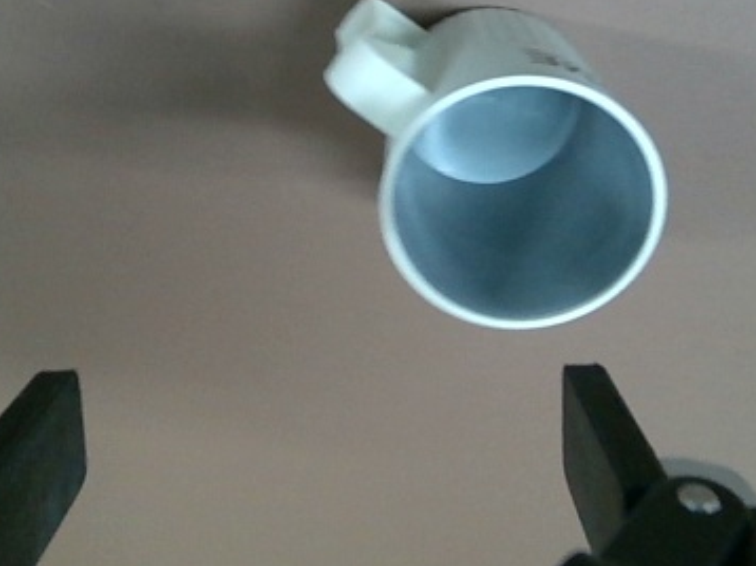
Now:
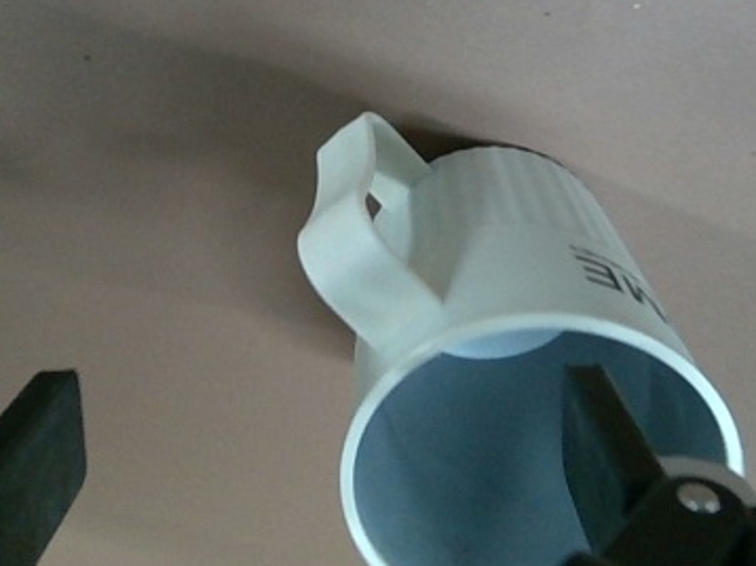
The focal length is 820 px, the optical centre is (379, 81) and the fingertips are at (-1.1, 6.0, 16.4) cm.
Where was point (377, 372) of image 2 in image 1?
[392, 143]
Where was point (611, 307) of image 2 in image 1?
[547, 72]
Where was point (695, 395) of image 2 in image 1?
[618, 126]
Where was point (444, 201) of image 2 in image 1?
[435, 46]
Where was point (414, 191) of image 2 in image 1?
[416, 50]
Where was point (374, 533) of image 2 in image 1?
[417, 265]
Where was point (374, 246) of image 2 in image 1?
[379, 63]
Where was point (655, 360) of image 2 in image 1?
[580, 98]
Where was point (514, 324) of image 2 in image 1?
[476, 89]
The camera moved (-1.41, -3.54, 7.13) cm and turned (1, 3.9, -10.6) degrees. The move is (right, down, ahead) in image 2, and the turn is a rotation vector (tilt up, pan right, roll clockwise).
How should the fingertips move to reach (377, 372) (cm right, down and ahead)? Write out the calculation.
Match in image 1: (392, 143)
Lens distortion: small
With the camera's turn undone = (392, 143) rotated by (-1, -3.9, 10.6) degrees = (323, 154)
Parallax in y = 154 - 372 = -218 px
Pixels from centre = 154 - 81 = 73 px
Depth = (focal length · move down - pixels from centre · move ahead) / parallax = (820 · (-3.54) - 73 · 7.13) / (-218) = (-2902.8 - 520.49) / (-218) = -3423.29 / (-218) = 15.7 cm
Right of the camera = (x - centre x) · depth / focal length = (377 - 379) · 15.7 / 820 = 0.0 cm
Down from the camera = (y - centre y) · depth / focal length = (372 - 81) · 15.7 / 820 = 5.6 cm
Offset = (right, down, depth) - fingertips = (0.0, 5.6, 15.7) - (-1.1, 6.0, 16.4) = (1.1, -0.4, -0.7) cm
Is that point where the fingertips would close? yes
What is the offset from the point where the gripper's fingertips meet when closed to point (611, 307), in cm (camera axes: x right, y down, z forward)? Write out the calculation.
Match in image 1: (547, 72)
Lens distortion: small
With the camera's turn undone = (547, 72) rotated by (-1, -3.9, 10.6) degrees = (487, 112)
Parallax in y = 112 - 307 = -195 px
Pixels from centre = 112 - 81 = 31 px
Depth = (focal length · move down - pixels from centre · move ahead) / parallax = (820 · (-3.54) - 31 · 7.13) / (-195) = (-2902.8 - 221.03) / (-195) = -3123.83 / (-195) = 16.0 cm
Right of the camera = (x - centre x) · depth / focal length = (611 - 379) · 16.0 / 820 = 4.5 cm
Down from the camera = (y - centre y) · depth / focal length = (307 - 81) · 16.0 / 820 = 4.4 cm
Offset = (right, down, depth) - fingertips = (4.5, 4.4, 16.0) - (-1.1, 6.0, 16.4) = (5.6, -1.6, -0.4) cm
Is that point where the fingertips would close? no
